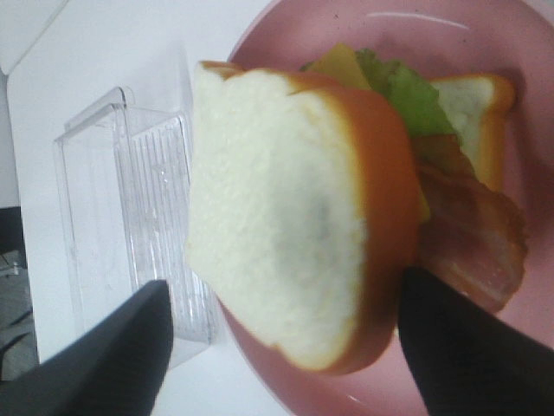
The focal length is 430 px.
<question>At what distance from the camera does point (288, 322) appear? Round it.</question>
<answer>Depth: 12 centimetres.</answer>
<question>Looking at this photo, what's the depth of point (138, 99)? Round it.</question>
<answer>The camera is 37 centimetres from point (138, 99).</answer>
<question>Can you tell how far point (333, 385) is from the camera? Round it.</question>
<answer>It's about 22 centimetres away.</answer>
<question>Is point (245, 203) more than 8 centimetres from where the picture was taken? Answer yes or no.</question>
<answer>Yes</answer>
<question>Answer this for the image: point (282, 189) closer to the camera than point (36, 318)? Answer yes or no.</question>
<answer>Yes</answer>
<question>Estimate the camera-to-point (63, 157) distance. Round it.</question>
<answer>Looks like 38 centimetres.</answer>
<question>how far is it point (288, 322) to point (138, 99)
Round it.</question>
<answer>That's roughly 29 centimetres.</answer>
